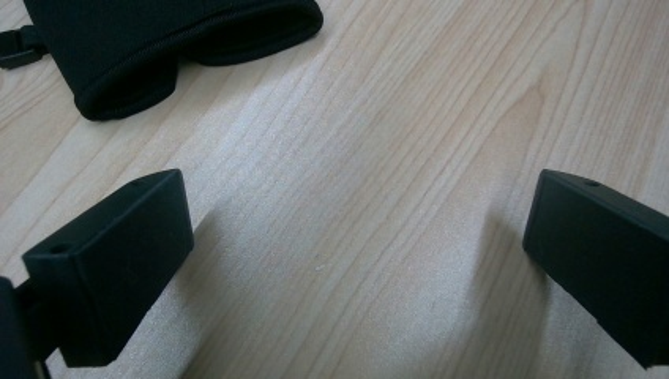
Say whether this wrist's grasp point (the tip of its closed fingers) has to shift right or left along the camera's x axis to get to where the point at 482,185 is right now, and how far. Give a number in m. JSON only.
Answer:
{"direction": "right", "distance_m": 0.034}

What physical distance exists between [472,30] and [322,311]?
0.373ft

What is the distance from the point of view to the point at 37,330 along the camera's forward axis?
51mm

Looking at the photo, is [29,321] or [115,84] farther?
[115,84]

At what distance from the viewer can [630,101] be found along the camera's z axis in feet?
0.382

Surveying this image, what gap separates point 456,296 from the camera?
0.091 meters

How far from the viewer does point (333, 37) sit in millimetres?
126

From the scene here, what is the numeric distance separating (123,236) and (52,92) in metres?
0.089

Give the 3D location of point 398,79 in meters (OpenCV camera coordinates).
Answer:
(0.022, -0.038, 0.118)

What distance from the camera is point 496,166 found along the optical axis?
4.15 inches

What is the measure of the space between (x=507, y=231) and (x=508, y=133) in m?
0.033

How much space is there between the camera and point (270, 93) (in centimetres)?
11.6

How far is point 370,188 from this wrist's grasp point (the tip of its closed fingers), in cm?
0.9

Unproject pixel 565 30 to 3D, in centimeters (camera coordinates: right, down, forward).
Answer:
(8.8, -6.1, 13.0)

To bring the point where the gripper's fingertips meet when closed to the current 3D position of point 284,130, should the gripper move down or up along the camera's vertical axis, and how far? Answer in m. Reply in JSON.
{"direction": "up", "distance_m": 0.021}

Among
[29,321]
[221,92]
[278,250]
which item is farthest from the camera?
[221,92]

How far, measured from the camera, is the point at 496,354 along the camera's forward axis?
86mm

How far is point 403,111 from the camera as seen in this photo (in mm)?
113

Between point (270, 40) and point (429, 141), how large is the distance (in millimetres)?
64

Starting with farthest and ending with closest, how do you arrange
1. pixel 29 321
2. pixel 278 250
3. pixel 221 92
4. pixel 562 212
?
pixel 221 92 → pixel 278 250 → pixel 562 212 → pixel 29 321

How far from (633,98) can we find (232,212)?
0.139m

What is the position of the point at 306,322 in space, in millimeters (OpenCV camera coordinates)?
(-7, 34, 89)

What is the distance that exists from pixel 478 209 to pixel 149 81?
11.2cm

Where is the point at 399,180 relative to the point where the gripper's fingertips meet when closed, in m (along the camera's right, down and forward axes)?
(0.010, -0.005, -0.008)

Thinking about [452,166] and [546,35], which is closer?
[452,166]

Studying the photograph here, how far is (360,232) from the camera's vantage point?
0.321 feet
